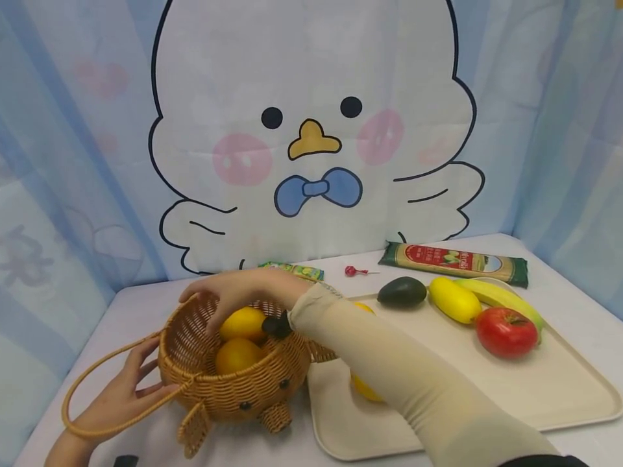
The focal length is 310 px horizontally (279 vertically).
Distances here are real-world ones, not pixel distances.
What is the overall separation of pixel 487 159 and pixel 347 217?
0.329 m

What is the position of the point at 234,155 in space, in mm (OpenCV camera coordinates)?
(-149, -166, 606)

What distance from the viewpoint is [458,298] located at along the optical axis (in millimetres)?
582

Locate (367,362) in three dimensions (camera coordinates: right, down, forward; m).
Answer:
(0.056, 0.143, 0.315)

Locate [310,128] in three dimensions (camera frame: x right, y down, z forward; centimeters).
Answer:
(-0.3, -23.4, 63.6)

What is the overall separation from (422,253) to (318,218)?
25.6 cm

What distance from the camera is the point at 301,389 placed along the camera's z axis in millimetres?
514

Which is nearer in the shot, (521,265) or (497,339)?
(497,339)

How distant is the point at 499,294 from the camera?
0.587m

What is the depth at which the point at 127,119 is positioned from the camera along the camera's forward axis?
54.9 centimetres

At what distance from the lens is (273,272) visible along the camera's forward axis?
0.384m

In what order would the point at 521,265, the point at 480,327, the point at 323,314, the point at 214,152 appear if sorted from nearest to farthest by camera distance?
1. the point at 323,314
2. the point at 480,327
3. the point at 214,152
4. the point at 521,265

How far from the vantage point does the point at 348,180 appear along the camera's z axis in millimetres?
695

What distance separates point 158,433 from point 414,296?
49.9 centimetres

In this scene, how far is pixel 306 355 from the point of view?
1.524ft

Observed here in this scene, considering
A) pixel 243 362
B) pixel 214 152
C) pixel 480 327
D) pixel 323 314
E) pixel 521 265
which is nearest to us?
pixel 323 314

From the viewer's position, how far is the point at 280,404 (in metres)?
0.426

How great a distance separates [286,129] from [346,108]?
0.396ft

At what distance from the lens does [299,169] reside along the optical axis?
0.667m

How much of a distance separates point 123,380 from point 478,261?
0.691m

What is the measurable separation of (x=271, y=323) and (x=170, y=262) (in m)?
0.454

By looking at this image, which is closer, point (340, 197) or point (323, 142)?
point (323, 142)

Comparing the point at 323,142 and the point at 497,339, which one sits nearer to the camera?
the point at 497,339
